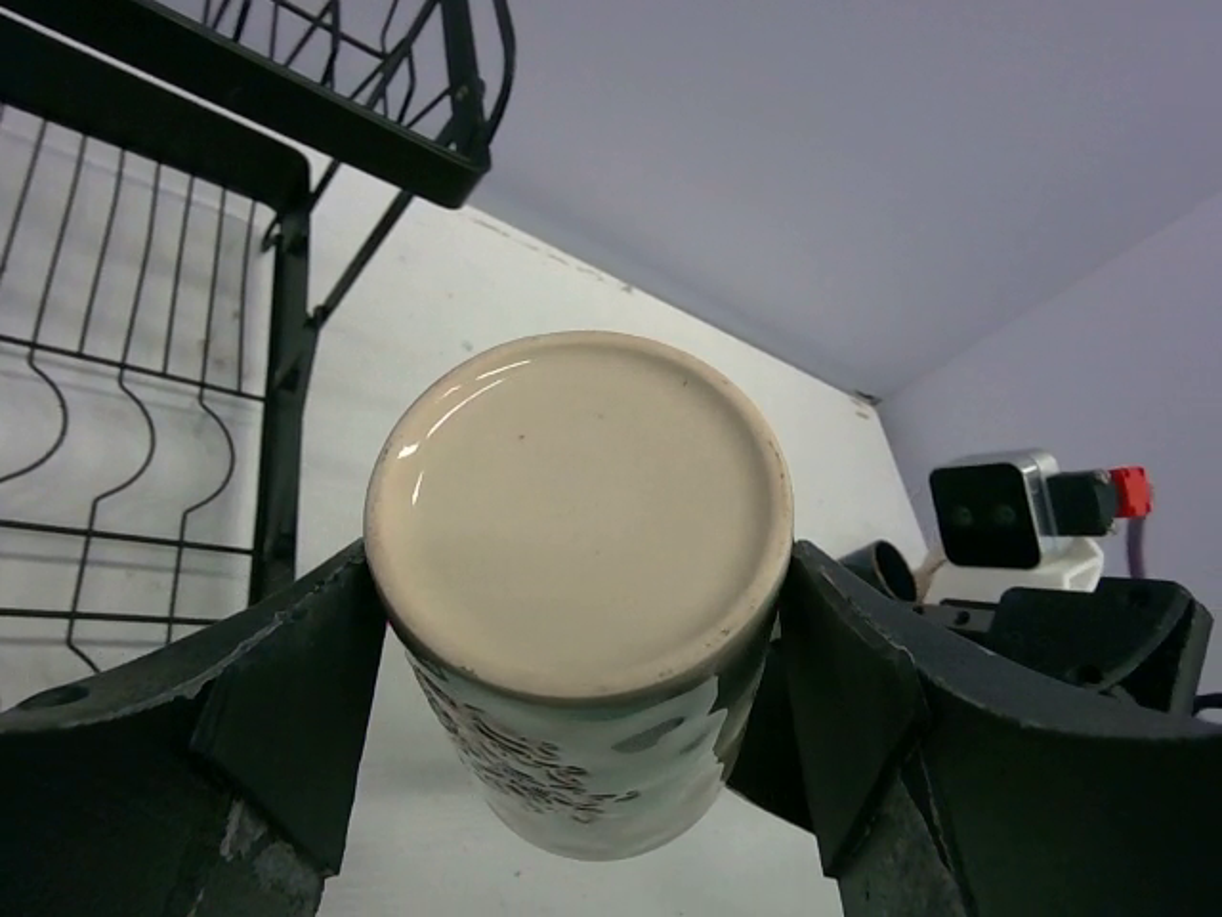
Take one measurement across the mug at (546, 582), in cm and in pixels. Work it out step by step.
Real size ~ 6.9 cm
Opposite edges: (366, 538), (768, 637)
Apparent size = sqrt((768 - 366)**2 + (637 - 538)**2) = 414 px
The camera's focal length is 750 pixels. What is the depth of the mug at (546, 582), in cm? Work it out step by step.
Distance from the camera = focal length * real size / apparent size = 750 * 6.9 / 414 = 12.5 cm
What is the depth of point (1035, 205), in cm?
78.1
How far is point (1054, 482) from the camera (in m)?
0.264
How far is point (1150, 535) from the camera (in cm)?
78.0
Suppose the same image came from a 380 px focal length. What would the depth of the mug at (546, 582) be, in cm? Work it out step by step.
Distance from the camera = focal length * real size / apparent size = 380 * 6.9 / 414 = 6.3 cm
